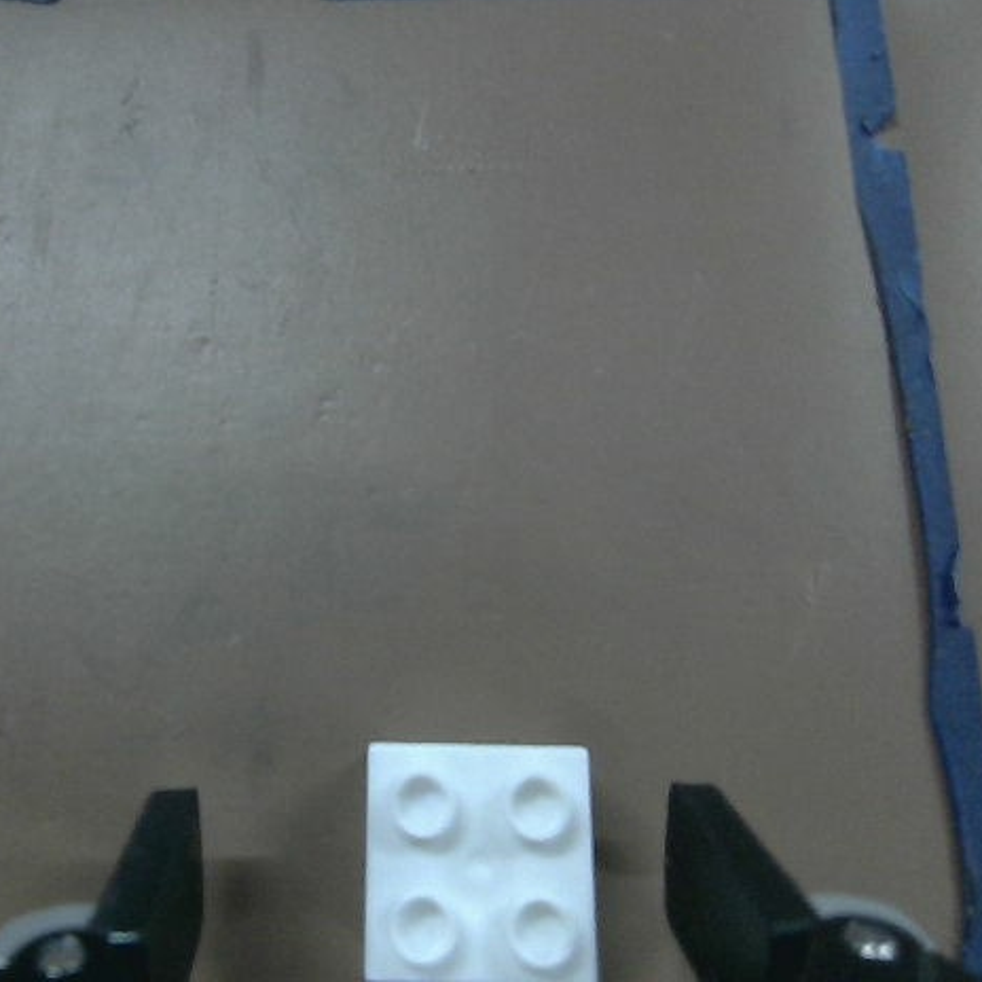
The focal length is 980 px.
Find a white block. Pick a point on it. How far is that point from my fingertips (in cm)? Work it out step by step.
Where the fingertips would meet: at (430, 828), depth ≈ 16.0 cm
White block: at (477, 828), depth ≈ 13.8 cm
Forward = object depth - fingertip depth = 13.8 - 16.0 = -2.2 cm
Right of the fingertips ≈ 0.5 cm
Down from the fingertips ≈ -0.8 cm
Distance = √(forward² + right² + down²) = √((-2.2)² + 0.5² + (-0.8)²) = 2.4 cm
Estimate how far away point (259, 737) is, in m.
0.16
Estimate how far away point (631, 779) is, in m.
0.16
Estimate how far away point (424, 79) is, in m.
0.20
